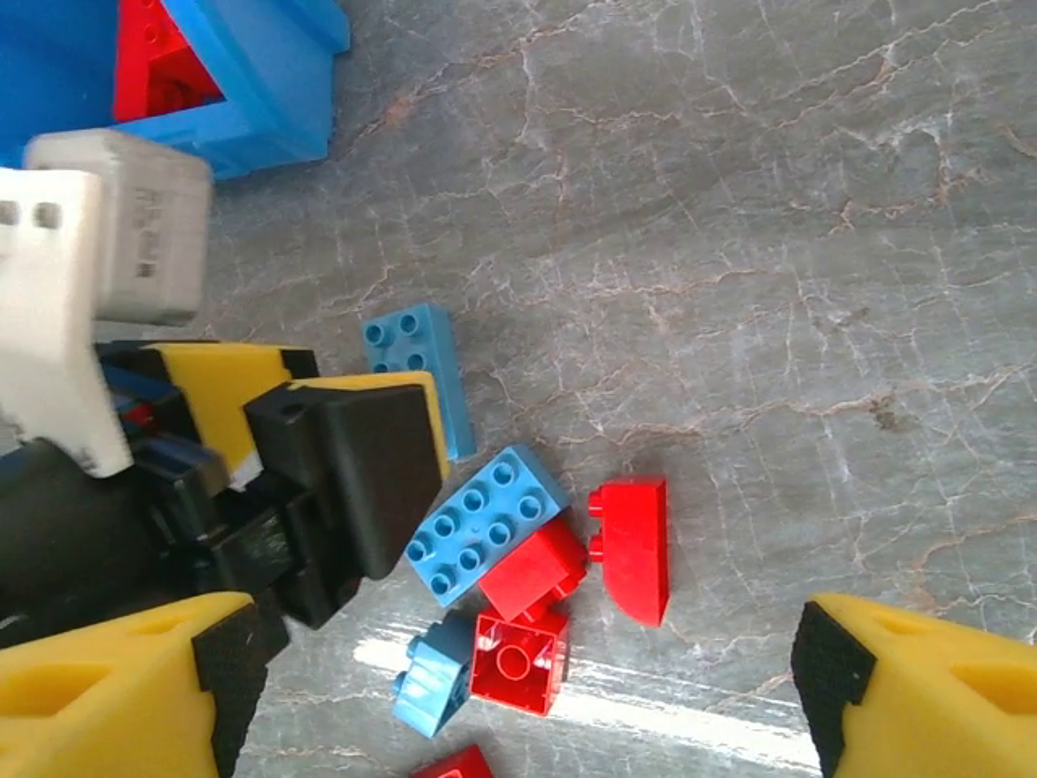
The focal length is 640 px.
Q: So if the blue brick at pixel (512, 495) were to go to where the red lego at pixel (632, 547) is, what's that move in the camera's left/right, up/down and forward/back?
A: right by 0.041 meters, down by 0.013 meters and back by 0.026 meters
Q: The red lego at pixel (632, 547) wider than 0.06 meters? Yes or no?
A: no
